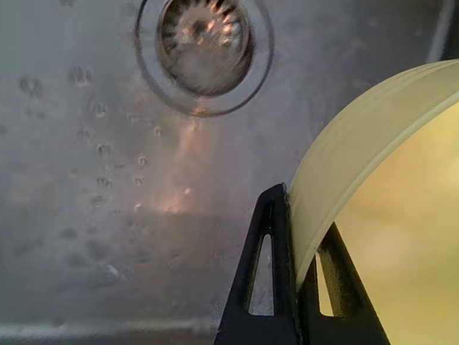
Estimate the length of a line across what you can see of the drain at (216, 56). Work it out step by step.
True size ~ 12.0 cm
Edges: (138, 56), (270, 56)
Apparent size = 270 - 138 = 132 px
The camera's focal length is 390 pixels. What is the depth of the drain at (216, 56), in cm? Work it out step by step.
Distance from the camera = focal length * true size / apparent size = 390 * 12.0 / 132 = 35.5 cm
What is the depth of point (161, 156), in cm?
35.4
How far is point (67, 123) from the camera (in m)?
0.321
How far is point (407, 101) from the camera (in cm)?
8.9
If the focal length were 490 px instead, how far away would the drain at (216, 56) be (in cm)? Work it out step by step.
Distance from the camera = focal length * true size / apparent size = 490 * 12.0 / 132 = 44.5 cm
